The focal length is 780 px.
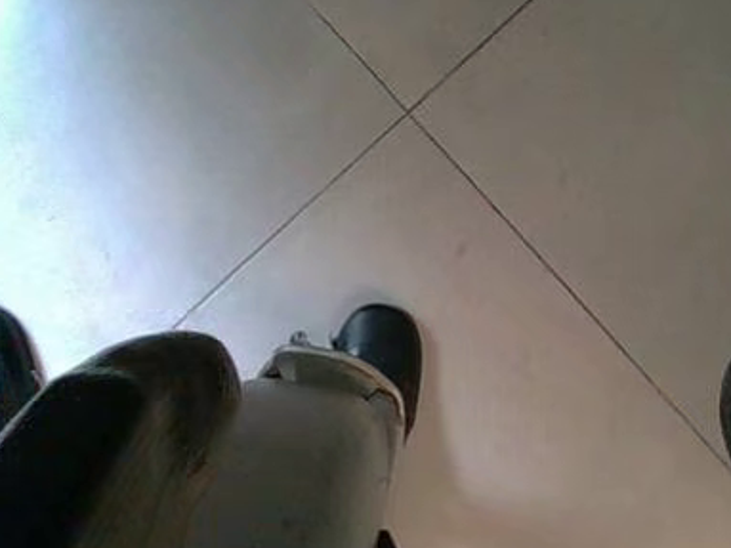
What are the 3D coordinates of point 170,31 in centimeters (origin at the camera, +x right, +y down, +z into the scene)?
(-14.9, -18.6, 61.6)

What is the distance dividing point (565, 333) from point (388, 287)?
144 mm

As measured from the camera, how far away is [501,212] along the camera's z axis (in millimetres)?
595

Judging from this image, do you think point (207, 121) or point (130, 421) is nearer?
point (130, 421)

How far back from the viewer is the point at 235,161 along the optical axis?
615 mm

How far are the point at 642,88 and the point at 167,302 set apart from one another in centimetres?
40.5

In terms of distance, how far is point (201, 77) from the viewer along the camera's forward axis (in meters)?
0.615

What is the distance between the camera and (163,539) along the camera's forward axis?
8.3 cm

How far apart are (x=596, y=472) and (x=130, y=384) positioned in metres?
0.574

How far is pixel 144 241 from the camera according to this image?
0.625 m

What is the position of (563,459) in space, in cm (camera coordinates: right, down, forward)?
(15.7, 14.7, 59.6)

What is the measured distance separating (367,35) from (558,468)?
1.210ft

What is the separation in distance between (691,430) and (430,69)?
0.346 metres

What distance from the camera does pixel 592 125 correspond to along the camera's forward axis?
1.911 feet

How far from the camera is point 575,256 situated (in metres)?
0.590

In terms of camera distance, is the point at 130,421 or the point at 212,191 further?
the point at 212,191

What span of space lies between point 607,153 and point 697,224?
0.289ft

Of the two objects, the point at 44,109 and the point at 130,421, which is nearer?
the point at 130,421

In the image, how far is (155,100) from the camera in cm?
61.9

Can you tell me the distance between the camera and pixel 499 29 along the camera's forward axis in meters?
0.588

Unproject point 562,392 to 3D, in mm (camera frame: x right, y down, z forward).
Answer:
(155, 93, 595)
